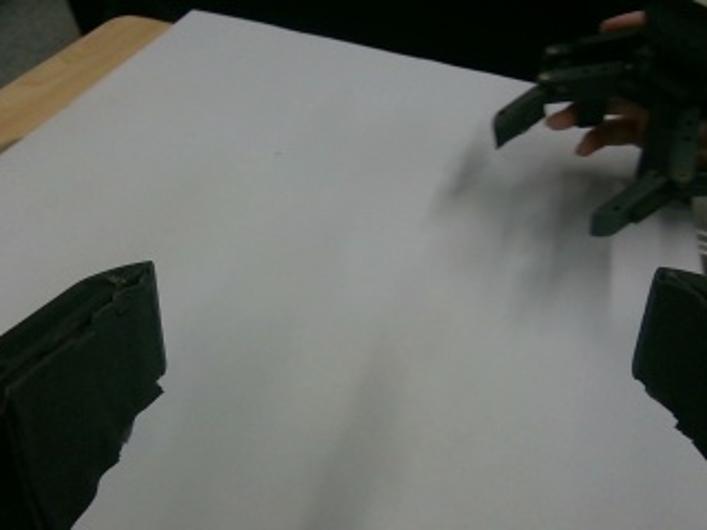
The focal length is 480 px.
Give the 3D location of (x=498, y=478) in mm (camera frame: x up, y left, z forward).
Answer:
(-103, -70, 231)

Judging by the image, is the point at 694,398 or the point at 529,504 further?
the point at 529,504

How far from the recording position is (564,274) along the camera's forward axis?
317mm

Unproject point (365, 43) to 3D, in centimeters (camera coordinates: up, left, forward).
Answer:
(26.0, -1.4, 56.0)

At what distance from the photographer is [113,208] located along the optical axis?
1.065 ft

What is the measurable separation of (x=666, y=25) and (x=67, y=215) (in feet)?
1.258

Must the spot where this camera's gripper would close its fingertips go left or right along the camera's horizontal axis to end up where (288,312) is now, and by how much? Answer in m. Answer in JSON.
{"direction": "left", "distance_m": 0.048}

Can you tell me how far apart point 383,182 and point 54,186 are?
0.234 metres

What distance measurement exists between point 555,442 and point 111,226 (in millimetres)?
296

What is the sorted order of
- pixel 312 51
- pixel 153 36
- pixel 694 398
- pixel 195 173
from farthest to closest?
1. pixel 153 36
2. pixel 312 51
3. pixel 195 173
4. pixel 694 398

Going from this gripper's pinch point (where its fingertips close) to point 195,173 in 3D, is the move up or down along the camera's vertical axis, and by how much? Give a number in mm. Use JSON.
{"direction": "up", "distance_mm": 75}

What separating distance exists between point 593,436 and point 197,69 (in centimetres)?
42.9

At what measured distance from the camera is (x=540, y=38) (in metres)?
0.517

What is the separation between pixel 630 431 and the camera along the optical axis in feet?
0.825

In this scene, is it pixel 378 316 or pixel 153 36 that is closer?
pixel 378 316

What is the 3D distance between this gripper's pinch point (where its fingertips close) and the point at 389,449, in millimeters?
149

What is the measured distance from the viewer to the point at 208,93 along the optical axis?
0.420 m

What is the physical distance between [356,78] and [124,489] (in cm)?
38.1

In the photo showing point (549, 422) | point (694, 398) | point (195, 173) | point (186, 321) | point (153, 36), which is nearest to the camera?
point (694, 398)

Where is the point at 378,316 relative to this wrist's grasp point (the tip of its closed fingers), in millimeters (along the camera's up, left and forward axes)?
(-23, -5, 172)

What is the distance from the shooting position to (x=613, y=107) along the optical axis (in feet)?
1.064

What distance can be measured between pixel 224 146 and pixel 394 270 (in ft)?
0.566

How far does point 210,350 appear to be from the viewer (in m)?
0.263

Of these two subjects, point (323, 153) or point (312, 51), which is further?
point (312, 51)

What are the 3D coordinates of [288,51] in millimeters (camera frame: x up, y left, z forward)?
(211, 64, 474)

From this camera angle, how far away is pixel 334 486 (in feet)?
0.732

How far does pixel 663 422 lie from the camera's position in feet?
0.839
